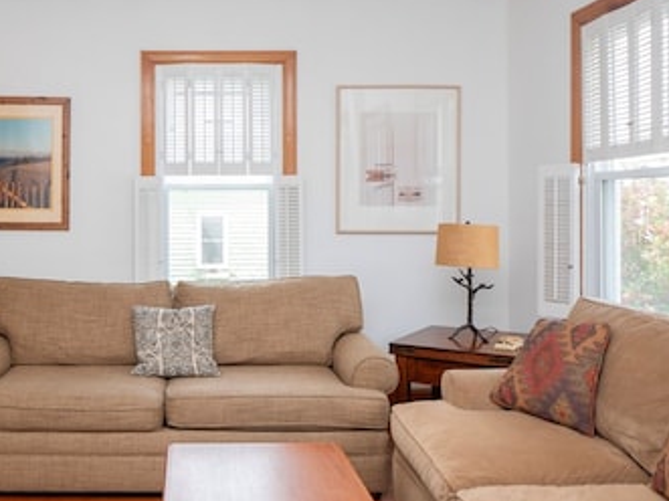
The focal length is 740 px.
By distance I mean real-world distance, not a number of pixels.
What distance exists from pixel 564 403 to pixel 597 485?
545mm

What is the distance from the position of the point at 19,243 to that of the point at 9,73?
1.05 metres

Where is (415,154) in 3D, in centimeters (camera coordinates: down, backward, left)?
(-58, -473, -48)

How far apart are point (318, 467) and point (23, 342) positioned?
2.04 metres

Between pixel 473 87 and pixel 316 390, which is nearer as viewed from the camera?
pixel 316 390

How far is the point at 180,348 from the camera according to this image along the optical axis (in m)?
3.71

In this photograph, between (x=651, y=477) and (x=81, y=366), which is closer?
(x=651, y=477)

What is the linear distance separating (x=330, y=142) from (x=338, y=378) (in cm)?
162

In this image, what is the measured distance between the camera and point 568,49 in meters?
4.20

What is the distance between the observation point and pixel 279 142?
15.2ft

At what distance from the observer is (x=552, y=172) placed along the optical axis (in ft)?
13.8

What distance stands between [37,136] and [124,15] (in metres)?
0.92

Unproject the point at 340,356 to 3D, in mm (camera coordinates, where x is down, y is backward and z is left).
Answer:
(548, -3831, -24)

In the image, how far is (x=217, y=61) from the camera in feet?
15.0

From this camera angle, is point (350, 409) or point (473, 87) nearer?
point (350, 409)

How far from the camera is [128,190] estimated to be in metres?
4.50

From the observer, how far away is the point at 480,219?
4.79m

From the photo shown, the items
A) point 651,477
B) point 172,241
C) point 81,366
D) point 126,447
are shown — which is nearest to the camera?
point 651,477

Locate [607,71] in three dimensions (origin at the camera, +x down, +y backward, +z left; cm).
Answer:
(-85, -385, -128)

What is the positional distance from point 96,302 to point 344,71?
2.08 meters

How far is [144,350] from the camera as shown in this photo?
372 centimetres

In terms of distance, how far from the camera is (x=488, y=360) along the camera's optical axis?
12.1 ft

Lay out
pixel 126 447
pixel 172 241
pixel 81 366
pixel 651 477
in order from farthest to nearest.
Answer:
pixel 172 241, pixel 81 366, pixel 126 447, pixel 651 477
